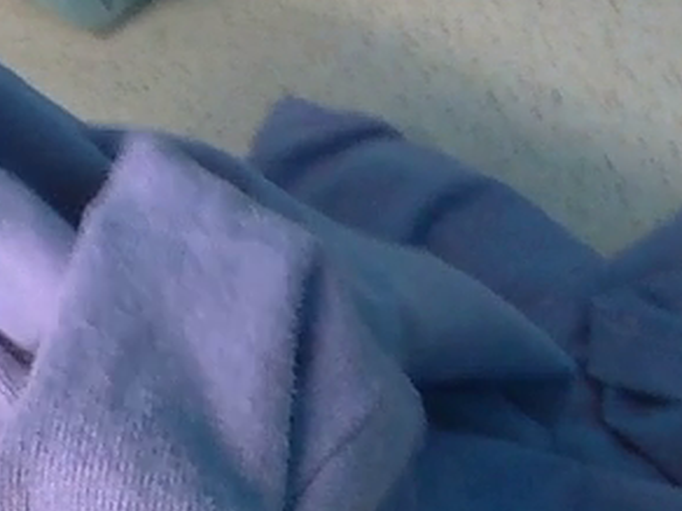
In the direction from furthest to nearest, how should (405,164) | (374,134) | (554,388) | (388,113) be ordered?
(388,113) > (374,134) > (405,164) > (554,388)

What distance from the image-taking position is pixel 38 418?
2.91 inches

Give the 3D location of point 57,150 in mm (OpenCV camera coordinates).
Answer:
(-38, -14, 121)

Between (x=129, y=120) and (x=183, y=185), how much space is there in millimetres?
388

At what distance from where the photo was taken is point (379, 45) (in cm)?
44.9

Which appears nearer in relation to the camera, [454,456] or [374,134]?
[454,456]

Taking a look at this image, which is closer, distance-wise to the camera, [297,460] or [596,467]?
[297,460]

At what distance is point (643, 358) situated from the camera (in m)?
0.287

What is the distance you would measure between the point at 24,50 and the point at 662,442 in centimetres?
42.1

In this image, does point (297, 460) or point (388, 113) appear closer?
point (297, 460)

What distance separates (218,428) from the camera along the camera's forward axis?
3.08 inches

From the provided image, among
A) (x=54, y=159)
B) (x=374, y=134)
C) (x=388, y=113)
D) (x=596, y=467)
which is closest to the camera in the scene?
(x=54, y=159)

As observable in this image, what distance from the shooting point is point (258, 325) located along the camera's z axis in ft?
0.280

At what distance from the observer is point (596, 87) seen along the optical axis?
1.301 feet

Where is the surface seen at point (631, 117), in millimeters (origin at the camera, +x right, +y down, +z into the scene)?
(114, -54, 382)

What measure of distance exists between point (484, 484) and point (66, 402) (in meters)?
0.189

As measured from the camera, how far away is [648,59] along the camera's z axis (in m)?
0.399

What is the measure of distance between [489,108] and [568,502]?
8.11 inches

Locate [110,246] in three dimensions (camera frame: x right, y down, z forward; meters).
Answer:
(-0.022, -0.001, 0.087)

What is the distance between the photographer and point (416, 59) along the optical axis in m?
0.435

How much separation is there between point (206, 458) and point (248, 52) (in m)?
0.417

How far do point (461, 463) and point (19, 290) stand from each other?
183mm

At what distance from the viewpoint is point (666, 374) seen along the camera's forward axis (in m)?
0.283
